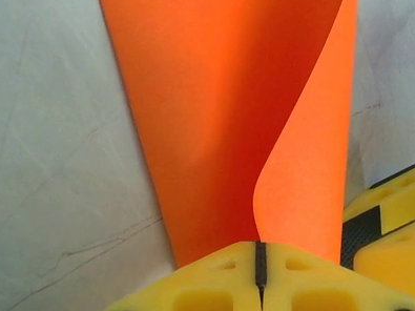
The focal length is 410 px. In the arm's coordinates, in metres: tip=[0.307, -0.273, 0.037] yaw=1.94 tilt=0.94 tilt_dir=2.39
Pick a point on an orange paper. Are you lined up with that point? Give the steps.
Orange paper: pixel (234, 99)
Going straight down, the gripper lands at: (203, 244)
Gap right in the picture ≈ 0.003 m
Gap up in the picture ≈ 0.036 m
Picture right, in the arm's axes = (cos(yaw), sin(yaw)) = (cos(1.94), sin(1.94)) = (-0.361, 0.933)
Picture up, in the arm's axes = (-sin(yaw), cos(yaw)) = (-0.933, -0.361)
Move = gap right × picture right + gap up × picture up = 0.003 × (-0.361, 0.933) + 0.036 × (-0.933, -0.361) = (-0.035, -0.010) m
New position = tip + move = (0.307, -0.273) + (-0.035, -0.010) = (0.272, -0.283) m
Distance to move = √((-0.035)² + (-0.010)²) = 0.036 m
Lined up (within 0.02 m)? 0.036 ≥ 0.02, so no
